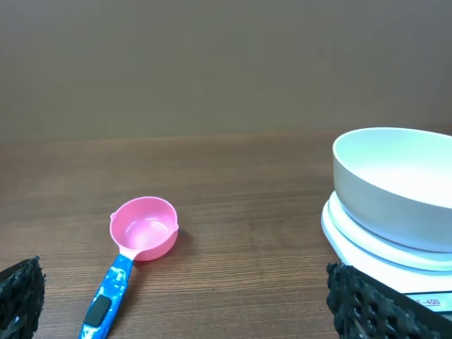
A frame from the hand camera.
(1) Going 300 mm along the direction the fingers point: short of the pink scoop at (x=145, y=226) still? Format: JSON
Solution: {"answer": false}
(2) Left of the end effector or right of it, where's the white bowl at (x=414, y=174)? Format: JSON
Solution: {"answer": "right"}
(3) What planar nudge makes the fingers point straight at the white scale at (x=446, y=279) (mm)? Format: JSON Use signs: + is right and up.
Solution: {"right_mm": 227, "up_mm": -133}
